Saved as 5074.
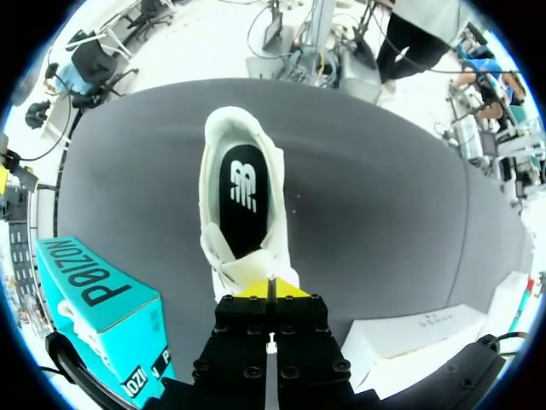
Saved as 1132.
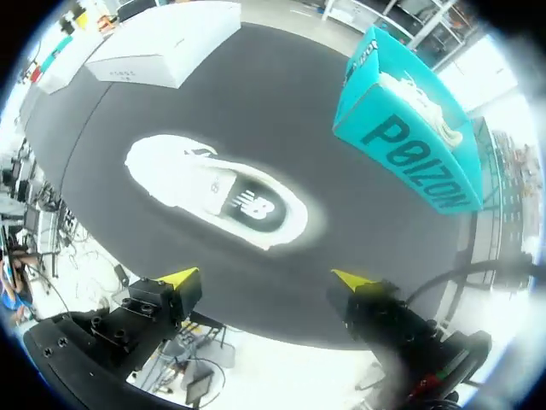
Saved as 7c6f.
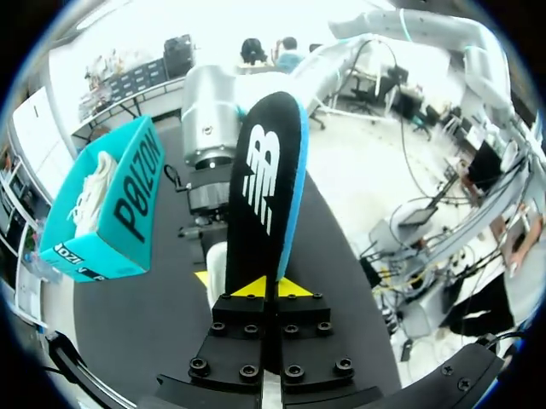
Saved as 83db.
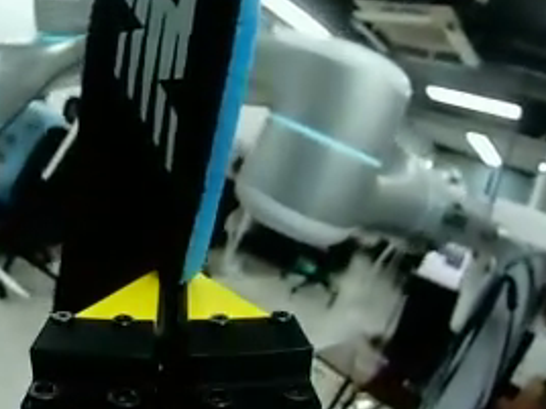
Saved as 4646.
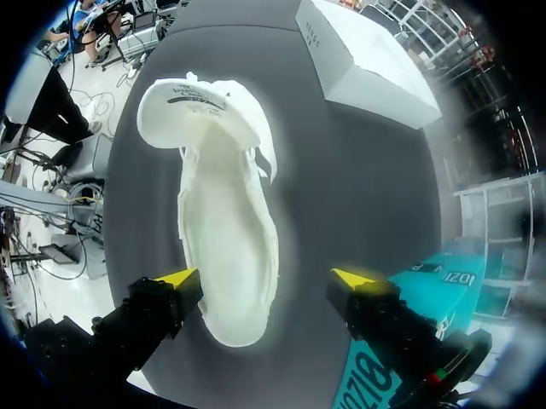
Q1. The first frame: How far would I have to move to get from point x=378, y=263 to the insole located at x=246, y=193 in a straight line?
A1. 217 mm

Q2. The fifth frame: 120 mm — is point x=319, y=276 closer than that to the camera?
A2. No

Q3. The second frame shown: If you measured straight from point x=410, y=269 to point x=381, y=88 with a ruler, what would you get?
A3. 385 mm

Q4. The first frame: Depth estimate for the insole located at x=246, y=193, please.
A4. 204 mm

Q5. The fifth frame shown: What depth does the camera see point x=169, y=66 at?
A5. 232 mm

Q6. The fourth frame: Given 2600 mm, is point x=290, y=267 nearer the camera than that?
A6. No

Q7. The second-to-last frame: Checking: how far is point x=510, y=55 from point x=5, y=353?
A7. 4400 mm

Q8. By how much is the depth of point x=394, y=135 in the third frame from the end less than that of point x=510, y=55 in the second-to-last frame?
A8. 1234 mm

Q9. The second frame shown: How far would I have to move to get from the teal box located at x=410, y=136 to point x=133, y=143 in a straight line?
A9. 498 mm

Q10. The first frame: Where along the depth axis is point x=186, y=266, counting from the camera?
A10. 245 mm

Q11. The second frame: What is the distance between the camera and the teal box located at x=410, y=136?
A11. 203 mm

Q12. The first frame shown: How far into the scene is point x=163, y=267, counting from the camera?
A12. 246 mm

